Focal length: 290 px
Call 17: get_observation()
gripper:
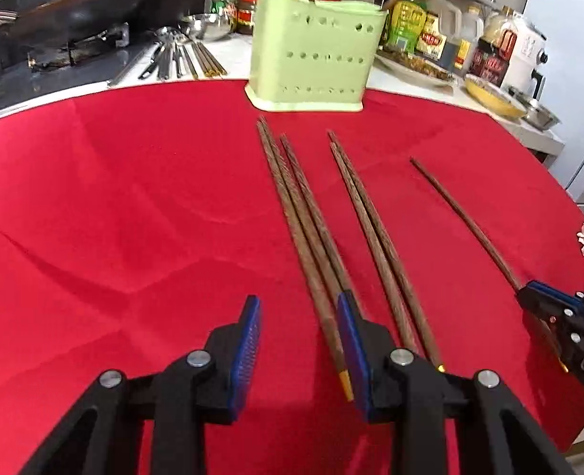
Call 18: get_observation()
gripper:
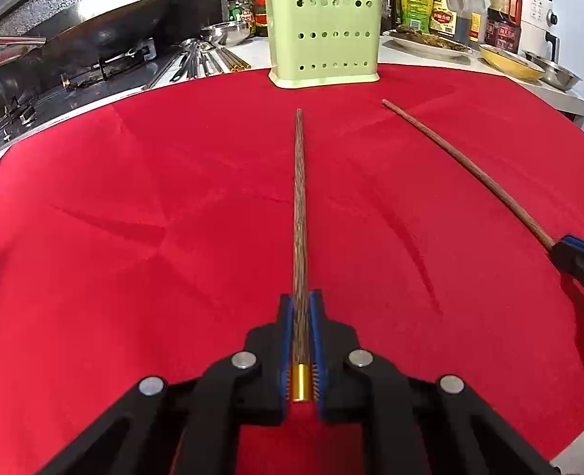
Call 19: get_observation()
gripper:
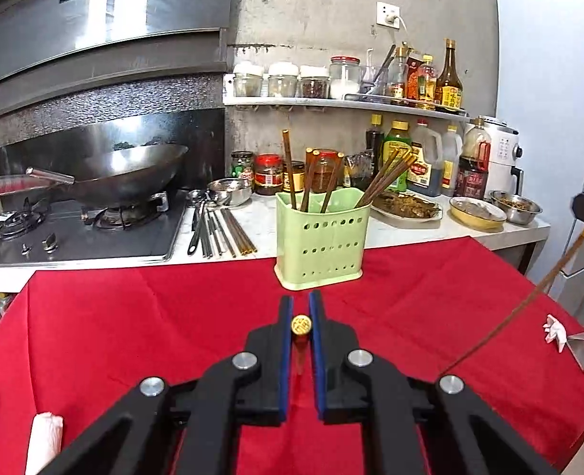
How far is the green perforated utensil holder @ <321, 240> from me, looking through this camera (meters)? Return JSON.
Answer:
{"result_m": 0.434}
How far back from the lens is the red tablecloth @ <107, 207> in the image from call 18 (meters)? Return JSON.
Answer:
{"result_m": 0.193}
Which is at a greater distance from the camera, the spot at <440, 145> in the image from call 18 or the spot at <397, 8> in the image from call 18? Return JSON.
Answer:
{"result": "spot at <397, 8> in the image from call 18"}
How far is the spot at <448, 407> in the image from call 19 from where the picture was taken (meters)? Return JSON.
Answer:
{"result_m": 0.055}
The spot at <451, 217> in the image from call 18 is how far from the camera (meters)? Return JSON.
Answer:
{"result_m": 0.169}
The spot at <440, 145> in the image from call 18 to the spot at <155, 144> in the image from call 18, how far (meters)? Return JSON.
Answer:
{"result_m": 0.262}
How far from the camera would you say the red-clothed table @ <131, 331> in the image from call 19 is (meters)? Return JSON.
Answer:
{"result_m": 0.349}
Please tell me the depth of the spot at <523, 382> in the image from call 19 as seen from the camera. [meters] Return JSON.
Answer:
{"result_m": 0.260}
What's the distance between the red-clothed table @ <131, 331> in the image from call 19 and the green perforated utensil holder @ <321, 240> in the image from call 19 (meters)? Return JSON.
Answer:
{"result_m": 0.305}
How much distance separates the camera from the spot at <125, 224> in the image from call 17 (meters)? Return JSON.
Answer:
{"result_m": 0.175}
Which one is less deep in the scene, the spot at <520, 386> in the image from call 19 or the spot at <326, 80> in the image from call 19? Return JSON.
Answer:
{"result": "spot at <520, 386> in the image from call 19"}
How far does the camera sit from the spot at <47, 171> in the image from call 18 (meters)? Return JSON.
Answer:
{"result_m": 0.247}
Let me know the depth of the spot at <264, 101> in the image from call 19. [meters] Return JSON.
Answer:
{"result_m": 0.693}
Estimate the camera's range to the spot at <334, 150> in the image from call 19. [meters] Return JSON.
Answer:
{"result_m": 0.883}
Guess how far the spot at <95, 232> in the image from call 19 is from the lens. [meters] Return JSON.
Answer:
{"result_m": 0.596}
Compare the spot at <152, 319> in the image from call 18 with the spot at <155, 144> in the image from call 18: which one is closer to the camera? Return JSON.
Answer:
{"result": "spot at <152, 319> in the image from call 18"}
